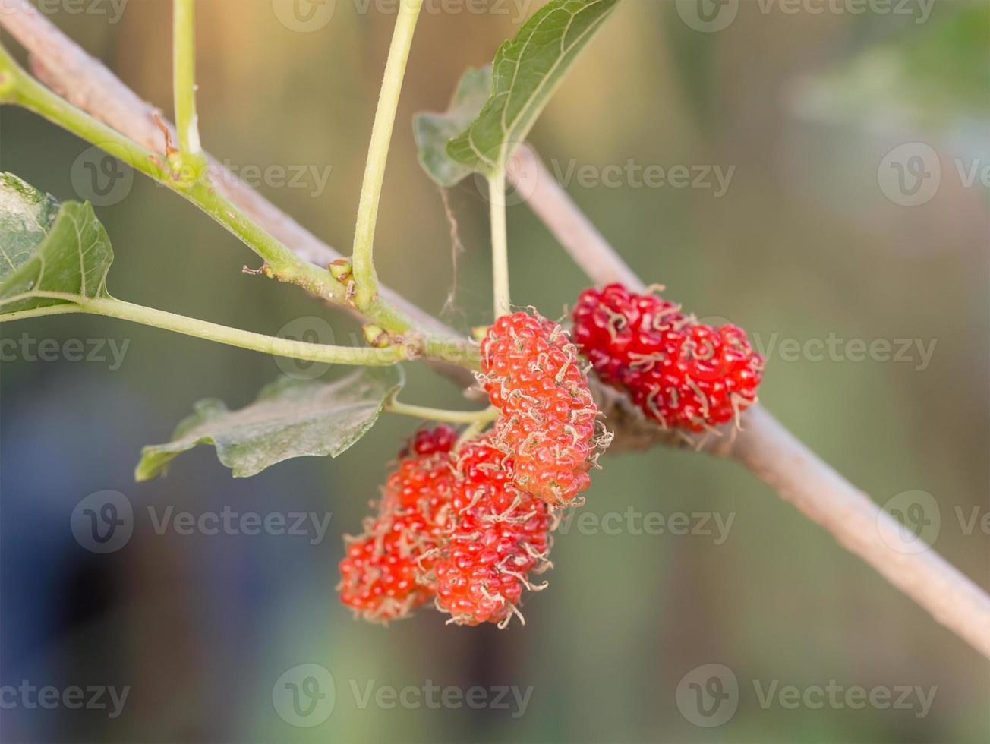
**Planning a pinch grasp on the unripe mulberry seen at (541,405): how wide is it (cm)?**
About 1.1 centimetres.

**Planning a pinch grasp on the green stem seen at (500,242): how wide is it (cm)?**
About 0.2 centimetres.

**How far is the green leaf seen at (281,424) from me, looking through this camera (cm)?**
About 15.5 centimetres.

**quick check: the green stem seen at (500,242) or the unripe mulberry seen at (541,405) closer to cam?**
The unripe mulberry.

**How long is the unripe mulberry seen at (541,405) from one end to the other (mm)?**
About 21 millimetres.

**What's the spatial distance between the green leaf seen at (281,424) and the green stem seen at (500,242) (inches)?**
About 1.4 inches.

